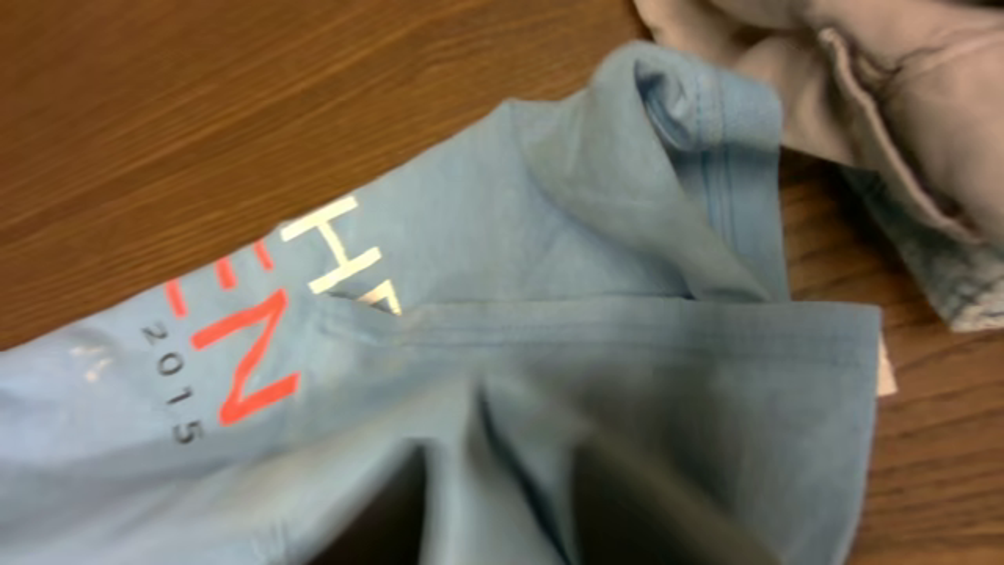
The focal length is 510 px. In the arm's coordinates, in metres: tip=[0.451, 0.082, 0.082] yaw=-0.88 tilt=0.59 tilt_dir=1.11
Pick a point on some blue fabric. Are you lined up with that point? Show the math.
Blue fabric: at (573, 266)
Going straight down, the gripper lands at: (559, 409)
Gap right in the image ≈ 0.003 m
Gap up in the image ≈ 0.049 m
Image right, in the arm's axes = (cos(yaw), sin(yaw)) = (cos(-0.88), sin(-0.88)) = (0.637, -0.771)
Image up, in the arm's axes = (-sin(yaw), cos(yaw)) = (0.771, 0.637)
Move = gap right * image right + gap up * image up = 0.003 * (0.637, -0.771) + 0.049 * (0.771, 0.637) = (0.040, 0.029) m
Target = tip + move = (0.451, 0.082) + (0.040, 0.029) = (0.491, 0.111) m
Length of the move = sqrt(0.040^2 + 0.029^2) = 0.049 m
Lined up (within 0.02 m)? 0.049 >= 0.02, so no
